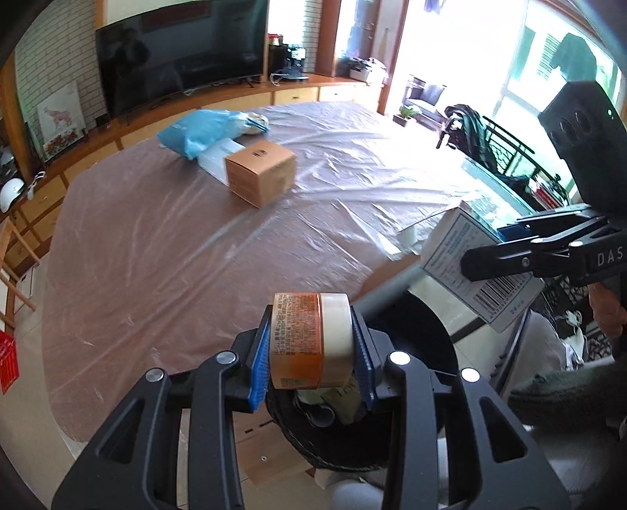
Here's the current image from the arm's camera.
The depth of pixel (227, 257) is 0.203 m.
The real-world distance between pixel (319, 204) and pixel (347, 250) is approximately 0.066 m.
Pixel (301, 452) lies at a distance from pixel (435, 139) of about 2.918 m.
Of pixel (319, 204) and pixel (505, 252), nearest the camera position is pixel (505, 252).
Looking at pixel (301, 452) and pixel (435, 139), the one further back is pixel (435, 139).
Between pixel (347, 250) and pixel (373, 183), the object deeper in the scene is pixel (373, 183).
